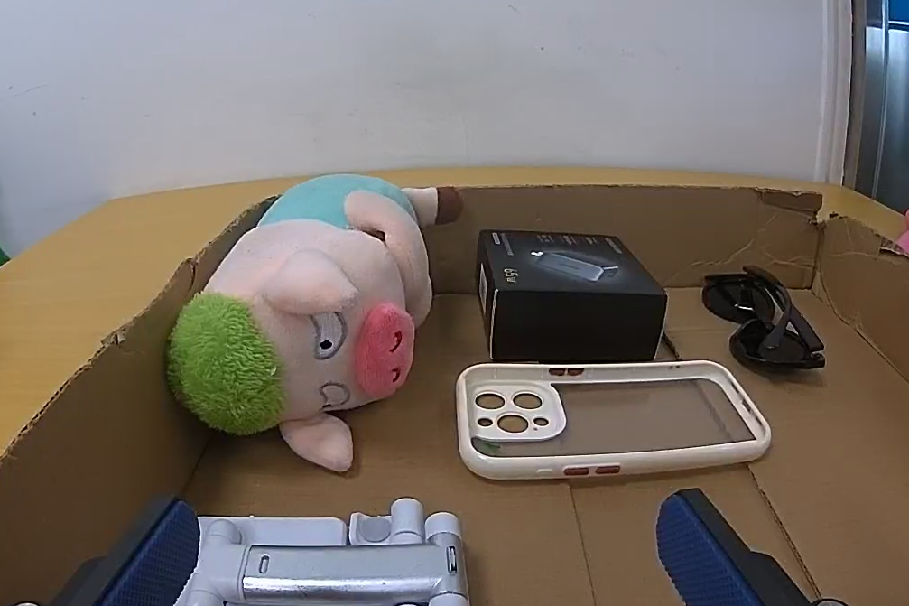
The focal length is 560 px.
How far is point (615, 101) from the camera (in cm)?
79.3
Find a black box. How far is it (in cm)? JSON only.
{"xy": [558, 296], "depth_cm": 28.6}
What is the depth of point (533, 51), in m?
0.760
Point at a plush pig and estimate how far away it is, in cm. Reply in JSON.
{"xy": [301, 329], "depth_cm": 21.4}
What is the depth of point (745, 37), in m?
0.726
